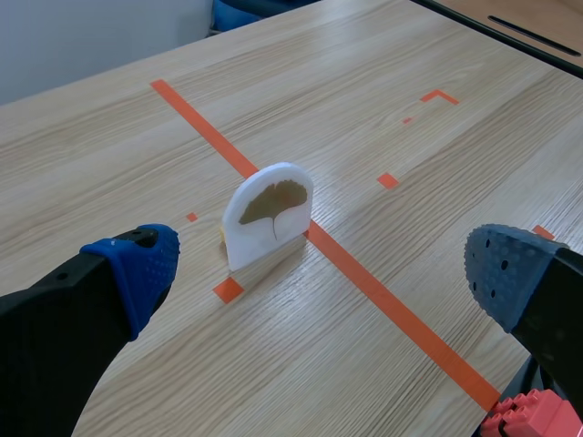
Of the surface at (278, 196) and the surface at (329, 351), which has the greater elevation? the surface at (278, 196)
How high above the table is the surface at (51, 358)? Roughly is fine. 218 mm
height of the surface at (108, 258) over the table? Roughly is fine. 216 mm
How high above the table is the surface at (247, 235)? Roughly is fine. 40 mm
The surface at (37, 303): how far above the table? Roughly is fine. 228 mm
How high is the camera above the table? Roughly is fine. 292 mm
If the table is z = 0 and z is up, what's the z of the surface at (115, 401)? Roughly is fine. 0 mm
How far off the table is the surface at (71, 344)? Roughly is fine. 215 mm
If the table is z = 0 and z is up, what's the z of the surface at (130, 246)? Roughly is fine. 213 mm
